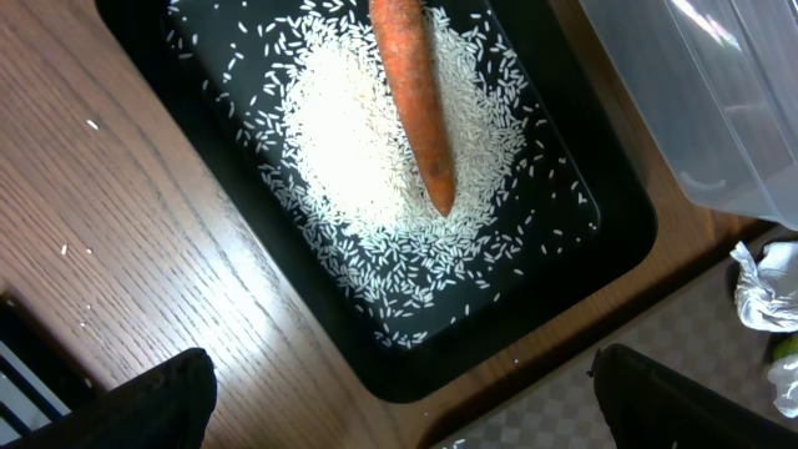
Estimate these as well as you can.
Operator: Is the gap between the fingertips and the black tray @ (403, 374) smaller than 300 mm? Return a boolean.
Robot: True
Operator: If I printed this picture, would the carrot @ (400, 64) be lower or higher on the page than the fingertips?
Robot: Higher.
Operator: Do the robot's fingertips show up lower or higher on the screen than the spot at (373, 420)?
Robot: Higher.
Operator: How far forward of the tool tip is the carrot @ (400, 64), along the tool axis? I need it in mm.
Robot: 156 mm.
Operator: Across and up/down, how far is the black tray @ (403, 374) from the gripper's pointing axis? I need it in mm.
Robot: Right by 1 mm, down by 121 mm.
